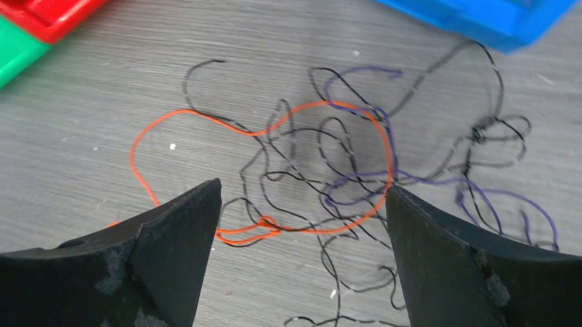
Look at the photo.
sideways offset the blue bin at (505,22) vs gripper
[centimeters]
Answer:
10.8 cm to the right, more or less.
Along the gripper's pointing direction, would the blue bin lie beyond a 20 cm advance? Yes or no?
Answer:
No
